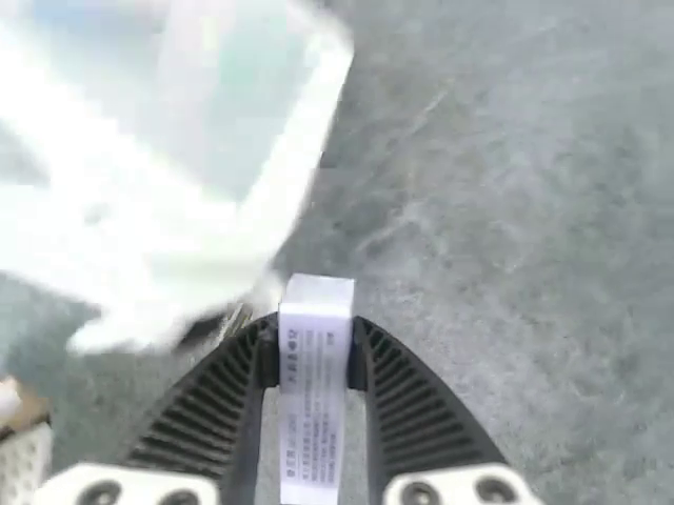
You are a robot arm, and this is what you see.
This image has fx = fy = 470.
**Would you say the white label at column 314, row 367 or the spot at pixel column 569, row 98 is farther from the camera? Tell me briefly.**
The spot at pixel column 569, row 98 lies farther out.

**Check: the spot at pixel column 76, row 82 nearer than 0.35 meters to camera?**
yes

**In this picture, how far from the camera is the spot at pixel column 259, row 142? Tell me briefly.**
0.275 meters from the camera.

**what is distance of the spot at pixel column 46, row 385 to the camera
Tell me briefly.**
0.282 meters, roughly.

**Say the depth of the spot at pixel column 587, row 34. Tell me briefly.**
The depth is 0.279 meters.

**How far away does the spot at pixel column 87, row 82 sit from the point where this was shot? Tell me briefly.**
0.273 meters or so.

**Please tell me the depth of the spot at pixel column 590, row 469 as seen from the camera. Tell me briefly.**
0.285 meters from the camera.

